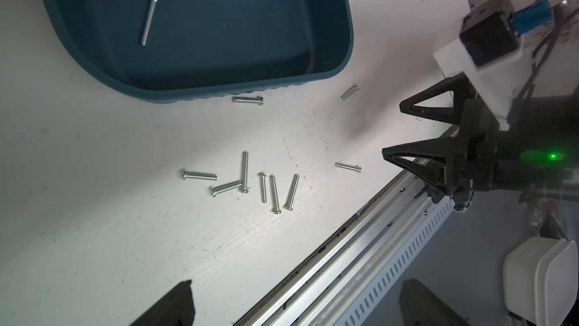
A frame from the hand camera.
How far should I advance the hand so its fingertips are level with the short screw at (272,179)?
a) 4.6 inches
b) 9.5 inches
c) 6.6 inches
c)
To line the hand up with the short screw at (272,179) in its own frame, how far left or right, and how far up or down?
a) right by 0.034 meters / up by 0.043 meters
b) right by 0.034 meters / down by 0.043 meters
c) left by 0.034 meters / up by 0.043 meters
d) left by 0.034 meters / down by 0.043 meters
d)
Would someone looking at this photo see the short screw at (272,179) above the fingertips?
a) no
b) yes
b)
